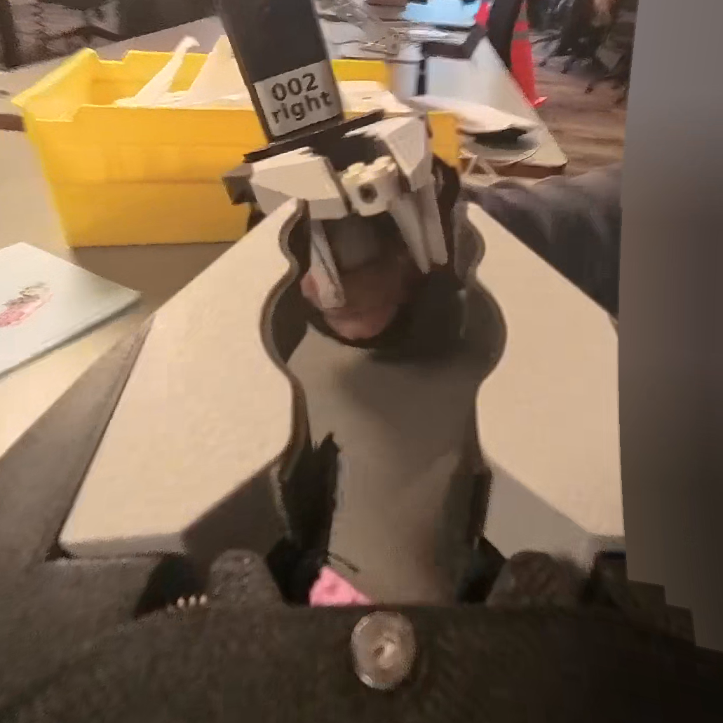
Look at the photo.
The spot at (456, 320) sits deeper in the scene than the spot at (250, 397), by 26.3 centimeters.
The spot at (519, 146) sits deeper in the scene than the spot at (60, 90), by 23.2 centimeters.
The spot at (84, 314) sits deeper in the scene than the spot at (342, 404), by 4.7 centimeters.
